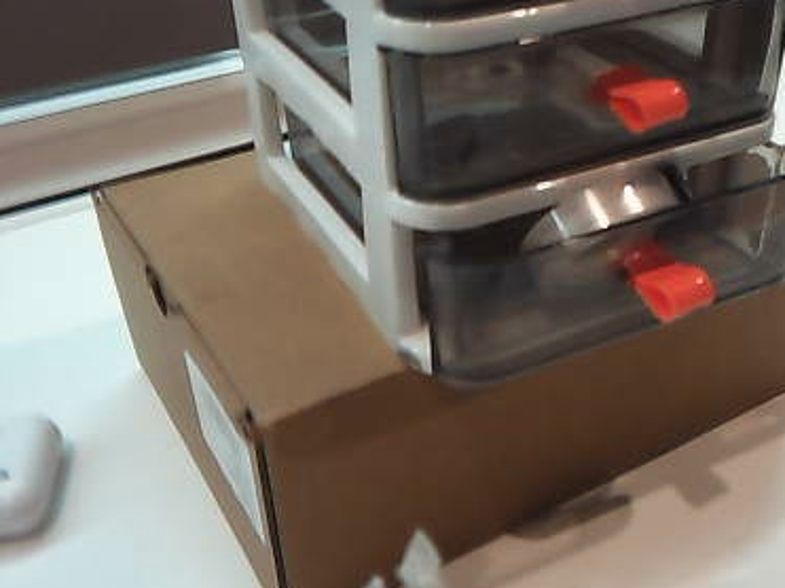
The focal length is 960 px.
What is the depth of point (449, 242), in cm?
26.1
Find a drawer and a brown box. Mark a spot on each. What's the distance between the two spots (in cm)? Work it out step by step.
Drawer: at (521, 290), depth ≈ 26.3 cm
Brown box: at (329, 449), depth ≈ 27.9 cm
Offset in the image plane ≈ 7.3 cm
Depth offset = 27.9 − 26.3 = 1.6 cm
Straight-line distance = √(offset in the image plane² + depth offset²) = √(7.3² + 1.6²) = 7.5 cm
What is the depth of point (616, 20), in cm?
25.2
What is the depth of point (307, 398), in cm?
27.1
